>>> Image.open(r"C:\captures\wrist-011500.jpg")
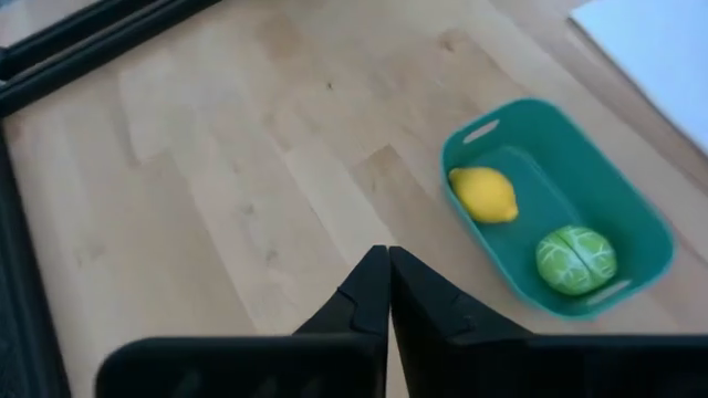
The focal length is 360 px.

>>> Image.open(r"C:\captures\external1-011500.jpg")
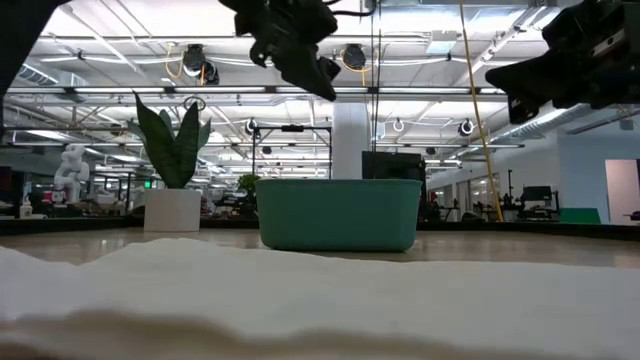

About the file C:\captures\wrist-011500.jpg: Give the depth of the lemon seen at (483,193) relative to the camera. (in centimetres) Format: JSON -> {"value_cm": 27}
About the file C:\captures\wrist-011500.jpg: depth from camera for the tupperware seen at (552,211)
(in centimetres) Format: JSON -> {"value_cm": 30}
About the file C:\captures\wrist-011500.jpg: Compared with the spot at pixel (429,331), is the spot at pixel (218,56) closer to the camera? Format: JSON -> {"value": false}
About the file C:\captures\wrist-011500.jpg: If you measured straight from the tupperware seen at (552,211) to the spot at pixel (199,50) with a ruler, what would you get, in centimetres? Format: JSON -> {"value_cm": 39}
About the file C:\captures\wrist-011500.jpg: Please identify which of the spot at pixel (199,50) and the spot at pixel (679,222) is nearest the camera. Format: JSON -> {"value": "spot at pixel (679,222)"}
